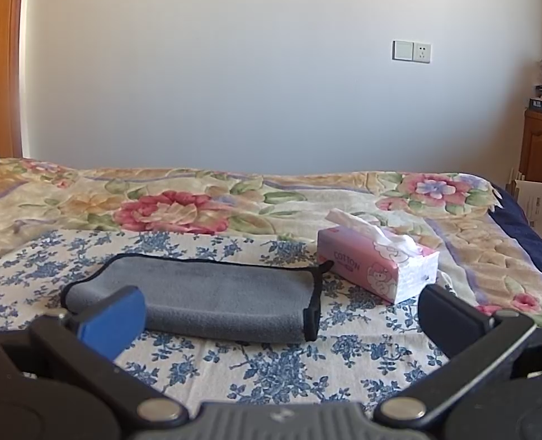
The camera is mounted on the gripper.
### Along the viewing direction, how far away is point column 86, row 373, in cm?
About 6.6 cm from the camera.

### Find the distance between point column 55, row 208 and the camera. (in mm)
Somewhere near 869 mm.

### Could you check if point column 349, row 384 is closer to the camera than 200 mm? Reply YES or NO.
NO

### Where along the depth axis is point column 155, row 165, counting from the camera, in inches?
Somewhere near 75.7 in.

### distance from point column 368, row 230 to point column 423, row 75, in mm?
Straight line: 1400 mm.

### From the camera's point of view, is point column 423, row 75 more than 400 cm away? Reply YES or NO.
NO

